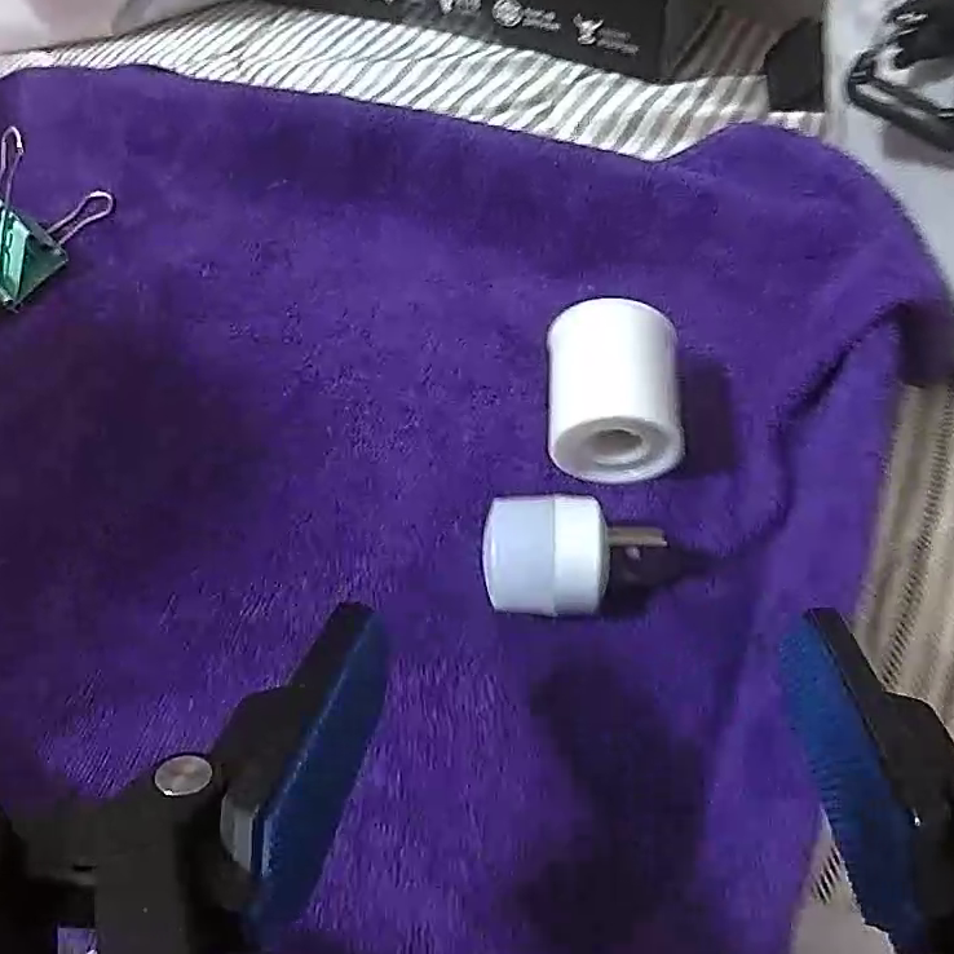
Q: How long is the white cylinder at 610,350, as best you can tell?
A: 0.041 metres
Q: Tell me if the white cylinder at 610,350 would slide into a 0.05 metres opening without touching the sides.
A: Yes
